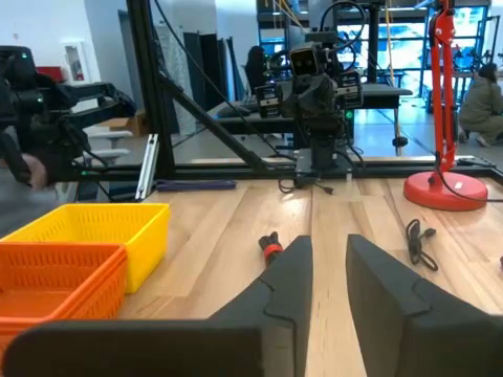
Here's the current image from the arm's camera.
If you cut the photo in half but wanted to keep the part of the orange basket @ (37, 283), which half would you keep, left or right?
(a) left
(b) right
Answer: a
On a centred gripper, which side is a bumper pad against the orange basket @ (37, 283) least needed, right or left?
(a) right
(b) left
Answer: a
